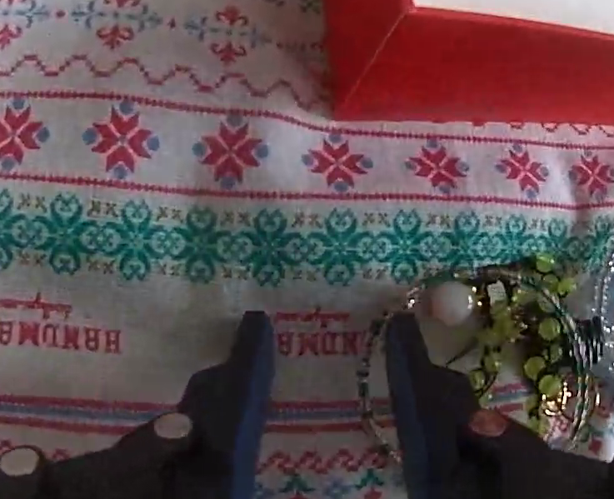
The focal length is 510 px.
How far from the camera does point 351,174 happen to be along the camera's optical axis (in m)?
0.132

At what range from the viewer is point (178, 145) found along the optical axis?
122mm

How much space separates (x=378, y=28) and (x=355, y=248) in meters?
0.056

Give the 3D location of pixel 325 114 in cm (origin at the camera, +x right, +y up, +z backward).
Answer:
(0.5, 3.6, -13.3)

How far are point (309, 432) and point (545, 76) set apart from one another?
105 millimetres

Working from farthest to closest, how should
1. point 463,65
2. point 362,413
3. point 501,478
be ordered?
point 362,413, point 463,65, point 501,478

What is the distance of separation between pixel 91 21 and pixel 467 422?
0.123 m

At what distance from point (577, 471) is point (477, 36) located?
3.19 inches

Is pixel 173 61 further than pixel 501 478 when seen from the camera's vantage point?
Yes

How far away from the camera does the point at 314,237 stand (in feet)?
0.420

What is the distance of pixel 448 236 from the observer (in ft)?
0.440

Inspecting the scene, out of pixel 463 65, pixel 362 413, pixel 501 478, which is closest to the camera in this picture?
pixel 501 478

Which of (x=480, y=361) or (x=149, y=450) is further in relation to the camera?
(x=480, y=361)

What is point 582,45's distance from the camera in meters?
0.093

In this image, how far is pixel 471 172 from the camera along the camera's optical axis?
0.454 ft

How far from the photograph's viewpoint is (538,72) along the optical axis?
0.352ft

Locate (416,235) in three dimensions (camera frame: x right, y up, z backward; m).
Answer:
(0.029, 0.004, -0.133)

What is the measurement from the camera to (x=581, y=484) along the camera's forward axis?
0.209 ft

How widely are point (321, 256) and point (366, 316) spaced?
0.019 meters

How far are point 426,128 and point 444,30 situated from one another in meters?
0.052

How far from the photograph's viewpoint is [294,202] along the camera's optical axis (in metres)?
0.127

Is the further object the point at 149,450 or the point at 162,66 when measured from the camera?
the point at 162,66

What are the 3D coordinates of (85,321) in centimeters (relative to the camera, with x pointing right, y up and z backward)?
(-5.2, -1.8, -11.3)
